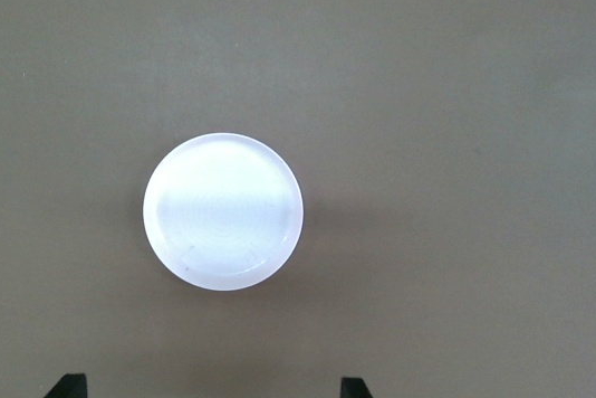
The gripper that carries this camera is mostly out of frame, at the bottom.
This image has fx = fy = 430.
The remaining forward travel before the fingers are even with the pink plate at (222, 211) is 35.3 cm.
